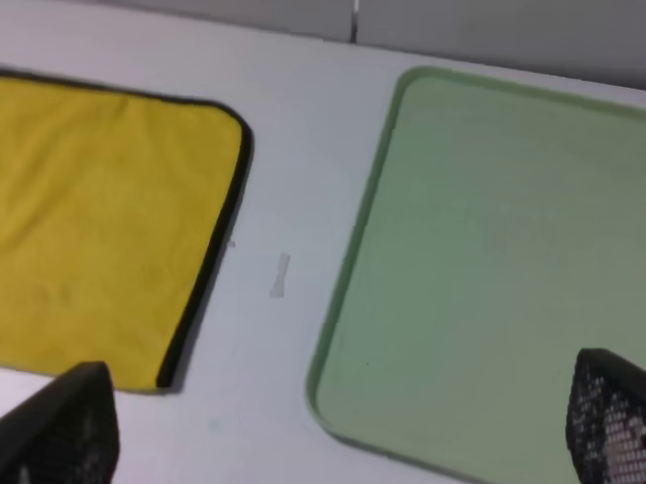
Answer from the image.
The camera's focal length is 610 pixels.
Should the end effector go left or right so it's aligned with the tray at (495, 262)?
right

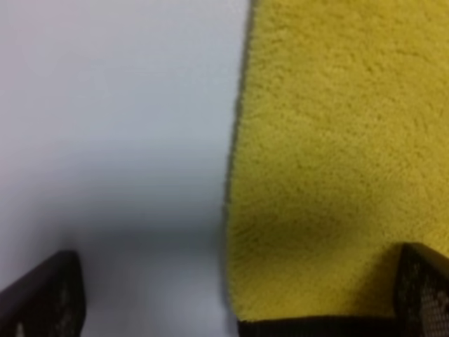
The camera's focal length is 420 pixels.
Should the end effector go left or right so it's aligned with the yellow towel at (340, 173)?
right

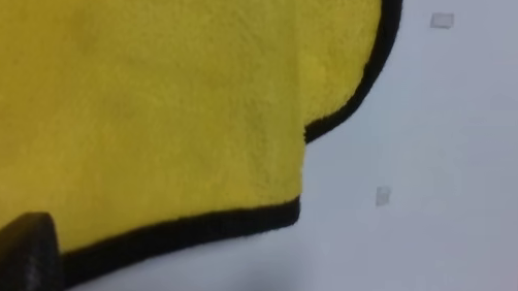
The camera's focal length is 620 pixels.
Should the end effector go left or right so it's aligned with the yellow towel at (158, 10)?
left

